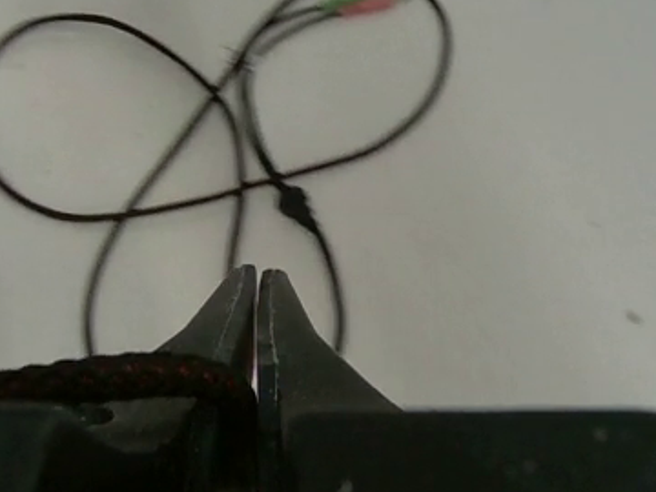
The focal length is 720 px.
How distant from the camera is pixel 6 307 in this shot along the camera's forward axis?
367mm

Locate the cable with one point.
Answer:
(290, 201)

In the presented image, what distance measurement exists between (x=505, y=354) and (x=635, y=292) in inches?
3.31

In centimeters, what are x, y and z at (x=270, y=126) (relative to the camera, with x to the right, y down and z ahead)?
(-3.4, -6.9, 40.9)

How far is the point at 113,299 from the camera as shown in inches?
14.75

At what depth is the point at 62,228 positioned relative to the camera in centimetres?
38.1

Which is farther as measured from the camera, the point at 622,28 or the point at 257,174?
the point at 622,28

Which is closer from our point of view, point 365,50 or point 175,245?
point 175,245

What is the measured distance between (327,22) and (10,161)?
0.667 feet

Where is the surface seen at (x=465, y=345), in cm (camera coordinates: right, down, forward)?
(7.3, 5.3, 38.9)

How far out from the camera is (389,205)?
1.329 ft

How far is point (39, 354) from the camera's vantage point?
36.3 centimetres

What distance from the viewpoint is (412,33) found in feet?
1.427

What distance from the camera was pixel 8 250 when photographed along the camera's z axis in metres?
0.375

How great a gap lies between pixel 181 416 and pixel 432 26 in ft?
1.316

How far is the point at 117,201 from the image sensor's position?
38.8 centimetres

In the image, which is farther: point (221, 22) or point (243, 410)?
point (221, 22)

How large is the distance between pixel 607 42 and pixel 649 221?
0.117m
